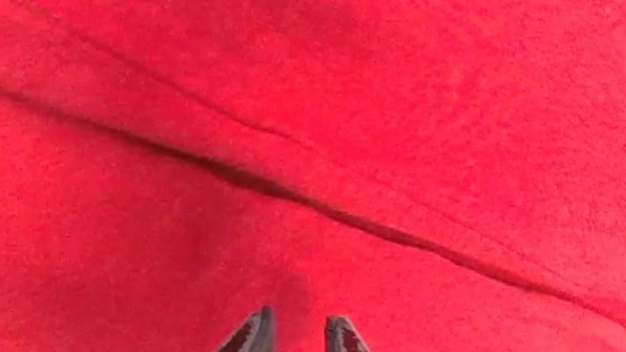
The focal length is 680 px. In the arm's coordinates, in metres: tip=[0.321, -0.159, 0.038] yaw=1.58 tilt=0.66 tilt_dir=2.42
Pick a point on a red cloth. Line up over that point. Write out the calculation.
Red cloth: at (498, 97)
Where the gripper would land: (251, 278)
Error right in the picture ~ 0.067 m
Error up in the picture ~ 0.041 m
Picture right, in the arm's axes = (cos(yaw), sin(yaw)) = (cos(1.58), sin(1.58)) = (-0.009, 1.000)
Picture up, in the arm's axes = (-sin(yaw), cos(yaw)) = (-1.000, -0.009)
Move = error right * picture right + error up * picture up = 0.067 * (-0.009, 1.000) + 0.041 * (-1.000, -0.009) = (-0.042, 0.067) m
Target = tip + move = (0.321, -0.159) + (-0.042, 0.067) = (0.279, -0.092) m
Length of the move = sqrt((-0.042)**2 + 0.067**2) = 0.079 m
Lined up to begin with (within 0.02 m)? 0.079 >= 0.02, so no
